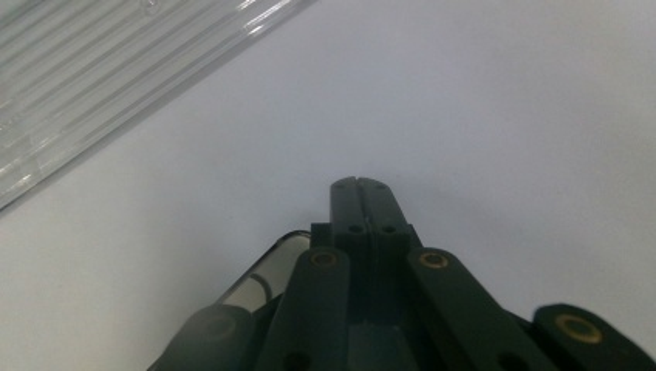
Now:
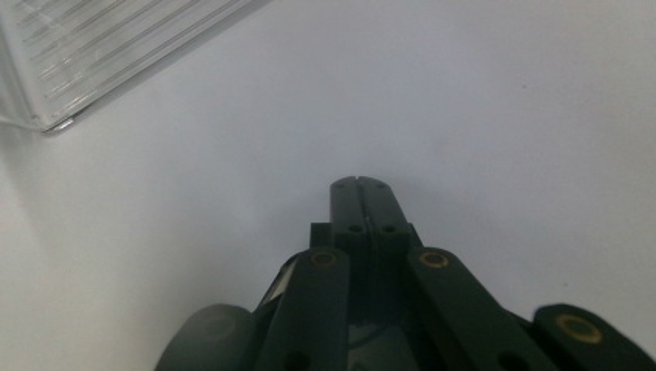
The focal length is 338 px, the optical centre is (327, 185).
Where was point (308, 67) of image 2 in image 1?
[200, 167]
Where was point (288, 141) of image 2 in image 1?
[182, 242]
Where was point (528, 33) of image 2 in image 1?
[395, 128]
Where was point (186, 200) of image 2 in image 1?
[87, 305]
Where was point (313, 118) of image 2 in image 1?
[205, 218]
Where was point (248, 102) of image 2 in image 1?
[146, 204]
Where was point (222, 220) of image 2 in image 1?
[121, 324]
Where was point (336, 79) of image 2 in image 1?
[226, 179]
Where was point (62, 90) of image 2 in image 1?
out of view
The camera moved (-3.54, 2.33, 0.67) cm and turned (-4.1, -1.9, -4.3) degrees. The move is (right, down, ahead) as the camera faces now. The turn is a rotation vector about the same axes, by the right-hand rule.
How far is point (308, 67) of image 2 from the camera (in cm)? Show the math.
Match in image 1: (200, 167)
Lens distortion: small
With the camera's turn undone = (200, 167) rotated by (4.1, 1.9, 4.3) degrees = (214, 134)
Disparity in x = 214 − 308 = -94 px
Pixels from centre = 214 − 327 = -113 px
Depth = (focal length × move right − pixels from centre × move ahead) ÷ disparity = (338 × (-3.54) − (-113) × 0.67) ÷ (-94) = (-1196.52 − (-75.71)) ÷ (-94) = -1120.81 ÷ (-94) = 11.9 cm
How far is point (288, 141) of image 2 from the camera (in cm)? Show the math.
Match in image 1: (182, 242)
Lens distortion: small
With the camera's turn undone = (182, 242) rotated by (4.1, 1.9, 4.3) degrees = (193, 206)
Disparity in x = 193 − 288 = -95 px
Pixels from centre = 193 − 327 = -134 px
Depth = (focal length × move right − pixels from centre × move ahead) ÷ disparity = (338 × (-3.54) − (-134) × 0.67) ÷ (-95) = (-1196.52 − (-89.78)) ÷ (-95) = -1106.74 ÷ (-95) = 11.6 cm
